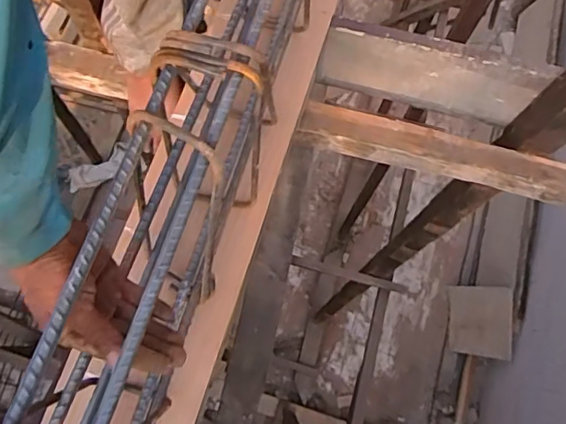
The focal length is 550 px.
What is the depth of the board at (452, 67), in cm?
80.7
